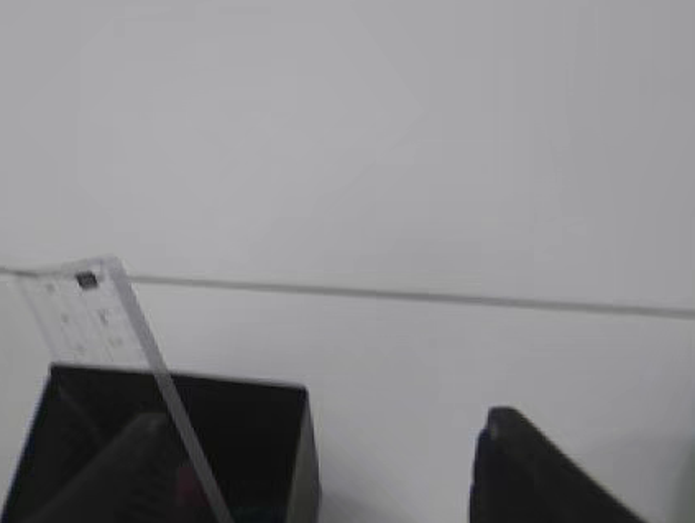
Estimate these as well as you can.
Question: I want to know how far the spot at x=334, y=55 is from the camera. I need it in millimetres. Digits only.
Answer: 414

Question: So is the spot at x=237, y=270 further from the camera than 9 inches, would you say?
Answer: yep

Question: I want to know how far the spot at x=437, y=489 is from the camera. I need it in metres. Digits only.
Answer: 0.299

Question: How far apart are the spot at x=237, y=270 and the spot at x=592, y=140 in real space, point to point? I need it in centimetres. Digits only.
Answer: 17.6

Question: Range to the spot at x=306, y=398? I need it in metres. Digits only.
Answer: 0.206

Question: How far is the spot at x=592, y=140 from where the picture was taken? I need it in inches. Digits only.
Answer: 15.0

